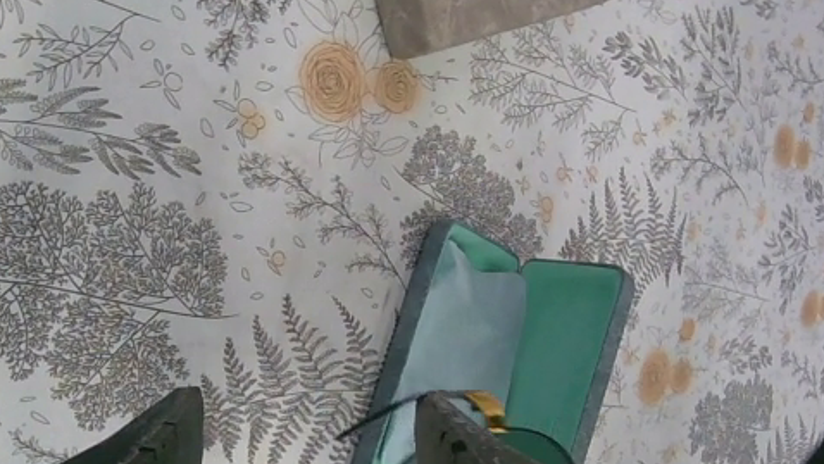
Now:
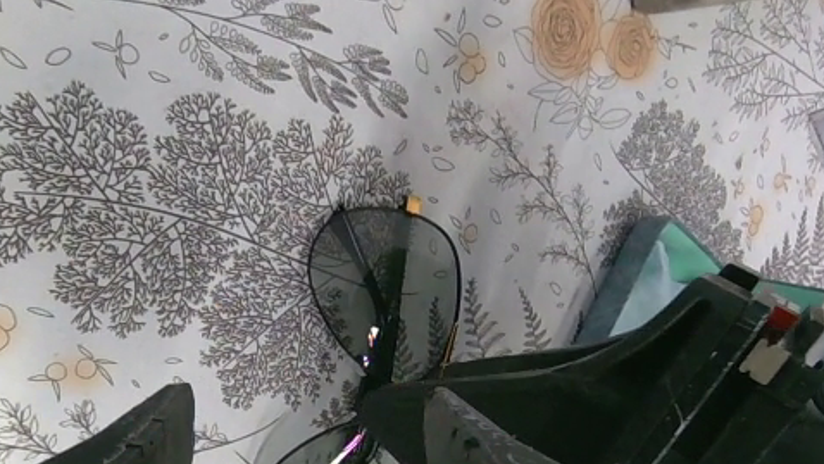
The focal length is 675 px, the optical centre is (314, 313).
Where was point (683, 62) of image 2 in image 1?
[448, 92]
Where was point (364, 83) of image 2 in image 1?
[158, 153]
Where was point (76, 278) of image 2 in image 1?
out of view
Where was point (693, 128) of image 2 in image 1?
[470, 143]
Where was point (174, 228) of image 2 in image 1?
[11, 292]
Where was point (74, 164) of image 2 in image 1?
out of view
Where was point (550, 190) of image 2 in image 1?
[345, 213]
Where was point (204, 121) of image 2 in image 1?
[22, 204]
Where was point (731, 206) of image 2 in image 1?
[521, 201]
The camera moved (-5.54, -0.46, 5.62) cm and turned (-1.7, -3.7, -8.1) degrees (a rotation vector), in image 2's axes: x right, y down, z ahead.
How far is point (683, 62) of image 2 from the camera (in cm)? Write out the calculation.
In image 1: (448, 92)
Lens distortion: small
Without the rotation = (448, 92) rotated by (1.7, 3.7, 8.1) degrees = (528, 91)
Shift in x = 528 - 683 = -155 px
Pixels from centre = 528 - 314 = 214 px
Depth = (focal length · move right - pixels from centre · move ahead) / shift = (675 · (-5.54) - 214 · 5.62) / (-155) = (-3739.5 - 1202.68) / (-155) = -4942.18 / (-155) = 31.9 cm
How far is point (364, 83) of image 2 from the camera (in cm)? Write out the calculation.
In image 1: (158, 153)
Lens distortion: small
Without the rotation = (158, 153) rotated by (1.7, 3.7, 8.1) degrees = (227, 116)
Shift in x = 227 - 364 = -137 px
Pixels from centre = 227 - 314 = -87 px
Depth = (focal length · move right - pixels from centre · move ahead) / shift = (675 · (-5.54) - (-87) · 5.62) / (-137) = (-3739.5 - (-488.94)) / (-137) = -3250.56 / (-137) = 23.7 cm
